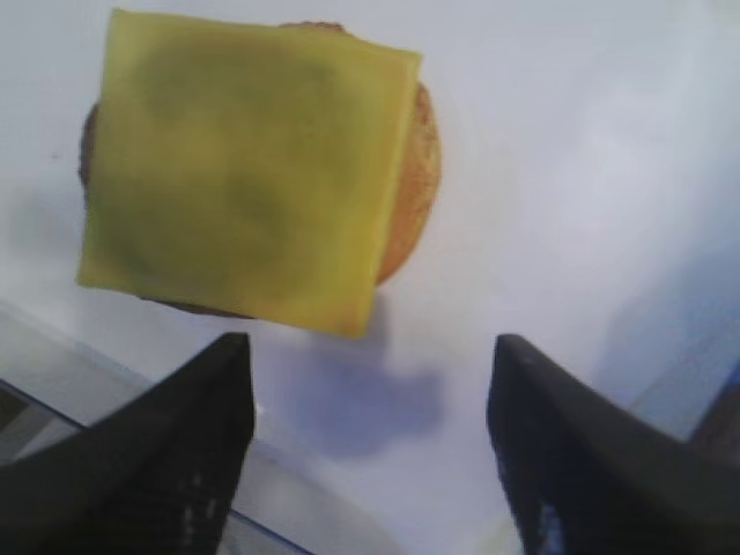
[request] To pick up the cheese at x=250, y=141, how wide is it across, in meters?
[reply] Around 0.090 meters
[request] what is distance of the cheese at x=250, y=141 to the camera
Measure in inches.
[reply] Around 6.3 inches
